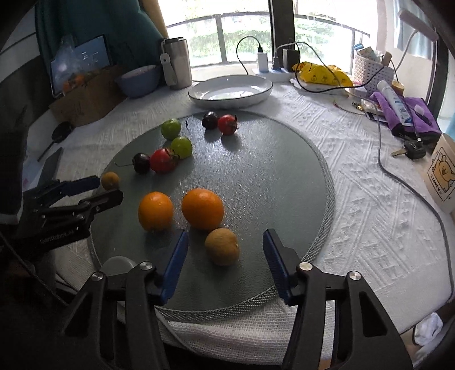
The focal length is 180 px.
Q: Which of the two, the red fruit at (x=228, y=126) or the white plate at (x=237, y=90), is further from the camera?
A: The more distant is the white plate.
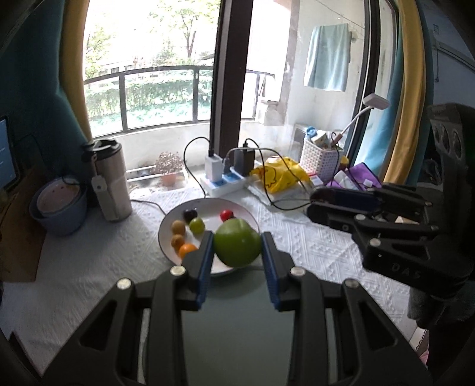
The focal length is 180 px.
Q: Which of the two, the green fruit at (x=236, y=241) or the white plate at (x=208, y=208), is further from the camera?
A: The more distant is the white plate.
